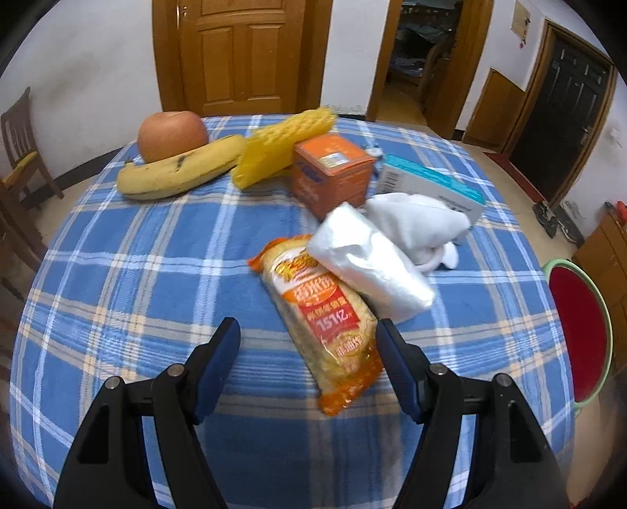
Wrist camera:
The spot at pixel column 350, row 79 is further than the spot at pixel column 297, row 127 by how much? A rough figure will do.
106 cm
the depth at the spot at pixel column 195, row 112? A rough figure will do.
130 cm
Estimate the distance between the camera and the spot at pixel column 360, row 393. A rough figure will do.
11 cm
